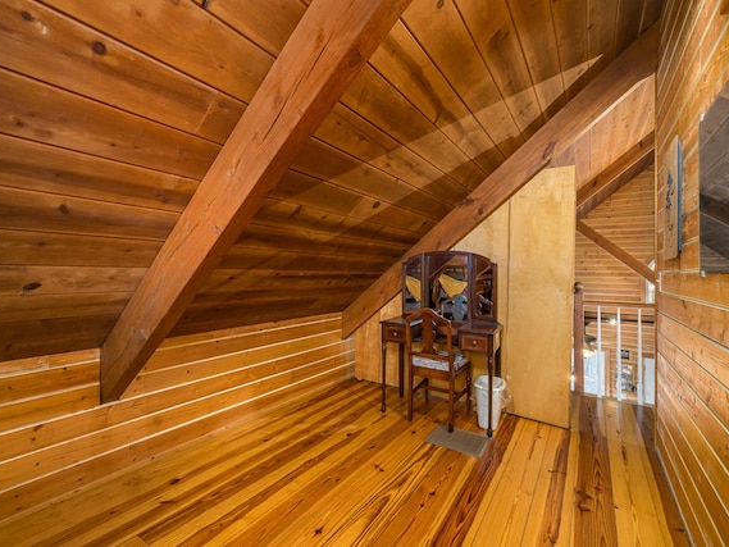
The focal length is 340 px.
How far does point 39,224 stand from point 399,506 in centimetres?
195

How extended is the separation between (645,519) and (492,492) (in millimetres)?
670

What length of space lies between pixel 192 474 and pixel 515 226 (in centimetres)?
283

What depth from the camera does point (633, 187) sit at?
5.28 meters

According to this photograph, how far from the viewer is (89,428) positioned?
1794 millimetres

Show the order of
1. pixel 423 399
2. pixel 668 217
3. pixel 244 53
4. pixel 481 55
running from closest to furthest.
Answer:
1. pixel 244 53
2. pixel 481 55
3. pixel 668 217
4. pixel 423 399

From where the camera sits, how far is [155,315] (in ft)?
5.05

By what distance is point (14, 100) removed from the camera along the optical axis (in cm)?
83

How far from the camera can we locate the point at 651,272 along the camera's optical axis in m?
5.05

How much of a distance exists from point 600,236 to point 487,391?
4438mm

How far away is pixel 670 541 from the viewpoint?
1.56 m

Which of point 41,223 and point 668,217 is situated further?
point 668,217

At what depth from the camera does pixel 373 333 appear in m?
3.61

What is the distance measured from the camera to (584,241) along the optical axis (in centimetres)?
592

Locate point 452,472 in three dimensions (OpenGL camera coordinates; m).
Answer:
(0.51, -1.16, -2.04)

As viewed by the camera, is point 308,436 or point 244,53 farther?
point 308,436

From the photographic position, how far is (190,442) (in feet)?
7.43

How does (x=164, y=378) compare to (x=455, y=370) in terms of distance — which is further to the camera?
(x=455, y=370)

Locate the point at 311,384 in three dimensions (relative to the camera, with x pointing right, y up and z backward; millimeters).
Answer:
(-501, -1051, -3225)

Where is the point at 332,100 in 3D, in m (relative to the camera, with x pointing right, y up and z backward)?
(-0.10, 0.55, -1.09)

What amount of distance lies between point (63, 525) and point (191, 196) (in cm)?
164

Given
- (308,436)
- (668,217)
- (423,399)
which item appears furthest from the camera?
(423,399)

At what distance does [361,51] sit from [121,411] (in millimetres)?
2212
